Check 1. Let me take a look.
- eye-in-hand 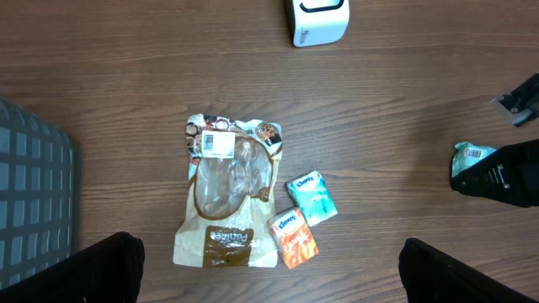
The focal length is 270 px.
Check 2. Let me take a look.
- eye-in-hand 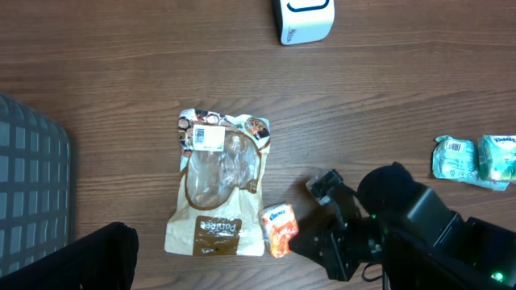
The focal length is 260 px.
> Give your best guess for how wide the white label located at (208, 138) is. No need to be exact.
~0.05 m
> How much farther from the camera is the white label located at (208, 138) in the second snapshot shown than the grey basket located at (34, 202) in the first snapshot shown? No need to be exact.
0.11 m
